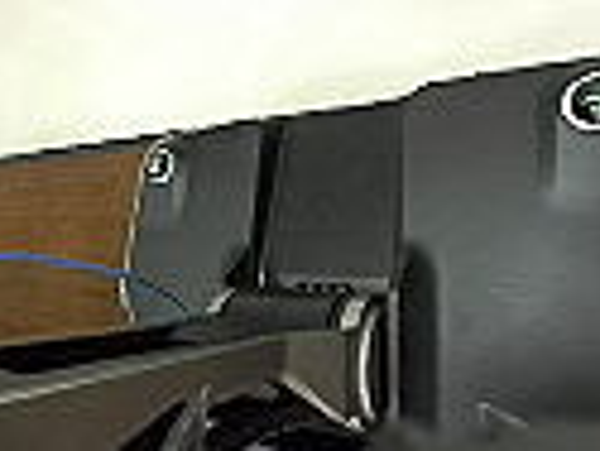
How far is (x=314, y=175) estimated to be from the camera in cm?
57.4

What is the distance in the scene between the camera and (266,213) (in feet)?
1.889

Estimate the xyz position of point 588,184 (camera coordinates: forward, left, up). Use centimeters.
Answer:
(39.9, -25.5, 3.6)

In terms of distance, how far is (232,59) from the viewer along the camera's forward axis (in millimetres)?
956

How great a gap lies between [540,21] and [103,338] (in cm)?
75.7

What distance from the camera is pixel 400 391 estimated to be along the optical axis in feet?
1.376

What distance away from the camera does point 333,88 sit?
837 millimetres

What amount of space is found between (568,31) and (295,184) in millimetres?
481

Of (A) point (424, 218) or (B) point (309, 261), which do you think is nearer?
(A) point (424, 218)

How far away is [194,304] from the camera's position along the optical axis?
1.856ft

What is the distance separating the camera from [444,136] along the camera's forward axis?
1.511 feet

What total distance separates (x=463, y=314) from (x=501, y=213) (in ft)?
0.338

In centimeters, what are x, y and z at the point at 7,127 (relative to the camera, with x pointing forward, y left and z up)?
(135.8, 95.0, 32.0)

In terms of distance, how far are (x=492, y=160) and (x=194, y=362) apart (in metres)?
0.347

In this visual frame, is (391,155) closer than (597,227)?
No

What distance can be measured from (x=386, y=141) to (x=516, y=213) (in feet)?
0.579

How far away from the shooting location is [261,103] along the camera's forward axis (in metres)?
0.908

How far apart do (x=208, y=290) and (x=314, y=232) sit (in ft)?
0.514

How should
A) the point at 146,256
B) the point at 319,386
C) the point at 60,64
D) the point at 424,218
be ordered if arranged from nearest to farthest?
the point at 319,386, the point at 424,218, the point at 146,256, the point at 60,64

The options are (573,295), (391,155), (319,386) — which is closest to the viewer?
(319,386)

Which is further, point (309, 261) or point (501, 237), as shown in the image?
point (309, 261)

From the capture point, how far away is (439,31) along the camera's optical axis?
29.83 inches

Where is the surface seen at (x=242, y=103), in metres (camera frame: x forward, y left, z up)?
(0.930, 0.125, 0.265)
